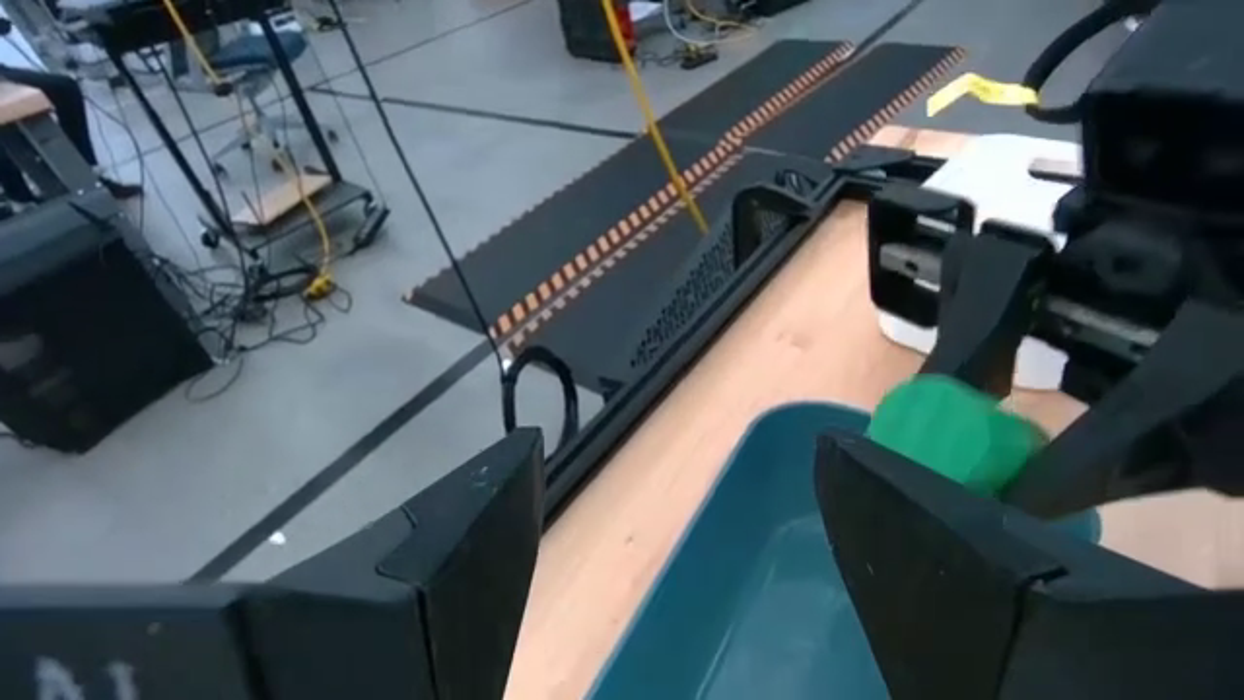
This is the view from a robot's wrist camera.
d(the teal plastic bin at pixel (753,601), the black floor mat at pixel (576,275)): 179 centimetres.
